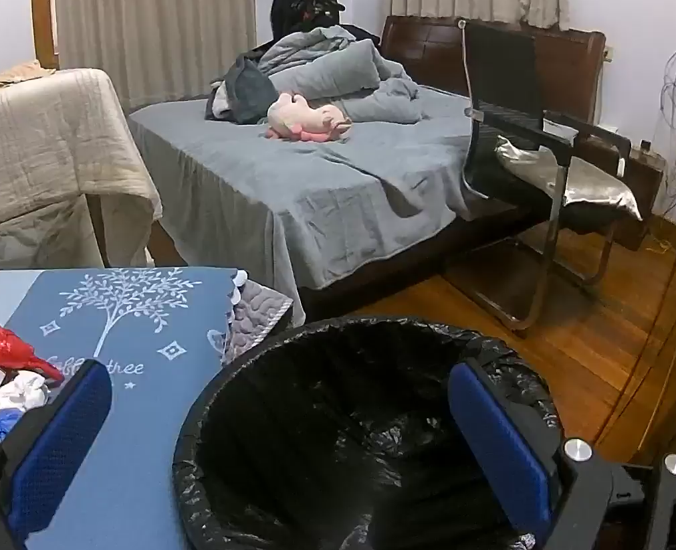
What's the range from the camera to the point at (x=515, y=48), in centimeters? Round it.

123 cm

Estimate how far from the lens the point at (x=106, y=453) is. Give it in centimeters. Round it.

31 cm

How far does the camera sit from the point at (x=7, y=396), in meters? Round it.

0.30 m

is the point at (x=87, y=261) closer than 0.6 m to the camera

no

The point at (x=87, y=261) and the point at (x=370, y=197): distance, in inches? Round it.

47 in

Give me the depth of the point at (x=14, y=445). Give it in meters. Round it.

0.06 m

